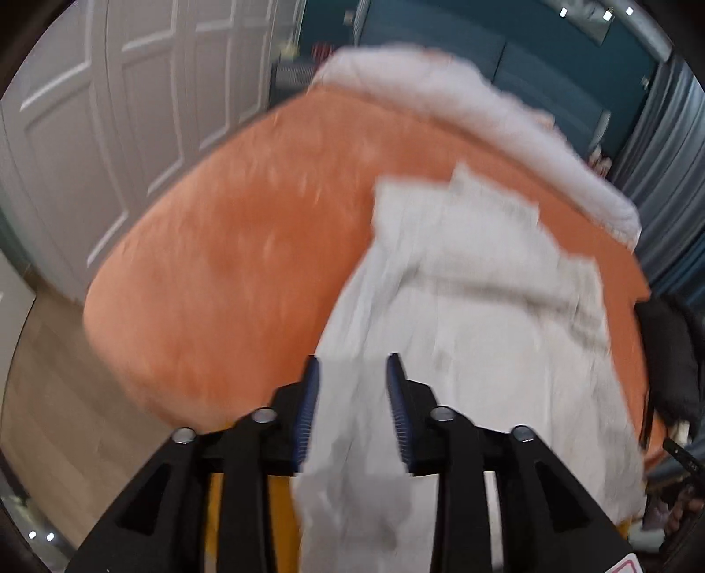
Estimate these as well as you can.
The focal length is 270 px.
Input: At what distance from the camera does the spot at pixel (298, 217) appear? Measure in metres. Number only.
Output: 0.406
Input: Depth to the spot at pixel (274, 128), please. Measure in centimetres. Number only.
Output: 57.4
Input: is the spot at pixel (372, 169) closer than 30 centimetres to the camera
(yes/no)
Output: No.
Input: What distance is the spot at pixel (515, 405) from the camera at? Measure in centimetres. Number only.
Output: 25.0
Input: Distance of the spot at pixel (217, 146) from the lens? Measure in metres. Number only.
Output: 1.282
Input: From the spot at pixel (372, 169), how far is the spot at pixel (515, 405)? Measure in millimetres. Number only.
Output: 504
